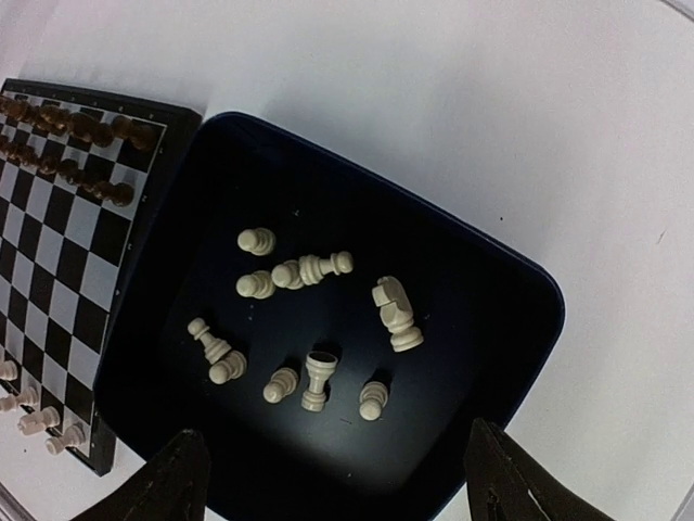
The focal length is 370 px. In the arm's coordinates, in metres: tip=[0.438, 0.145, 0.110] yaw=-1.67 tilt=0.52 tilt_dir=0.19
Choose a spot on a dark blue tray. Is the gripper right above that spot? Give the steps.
Dark blue tray: pixel (510, 315)
Going straight down, the gripper lands at: (369, 363)
Error right in the image ≈ 0.078 m
Error up in the image ≈ 0.025 m
Image right, in the arm's axes = (cos(yaw), sin(yaw)) = (cos(-1.67), sin(-1.67)) = (-0.099, -0.995)
Image up, in the arm's axes = (-sin(yaw), cos(yaw)) = (0.995, -0.099)
Move = error right × image right + error up × image up = 0.078 × (-0.099, -0.995) + 0.025 × (0.995, -0.099) = (0.017, -0.080) m
Target = tip + move = (0.438, 0.145) + (0.017, -0.080) = (0.455, 0.065) m
Length of the move = √(0.017² + (-0.080)²) = 0.082 m
Lined up (within 0.02 m)? 0.082 ≥ 0.02, so no
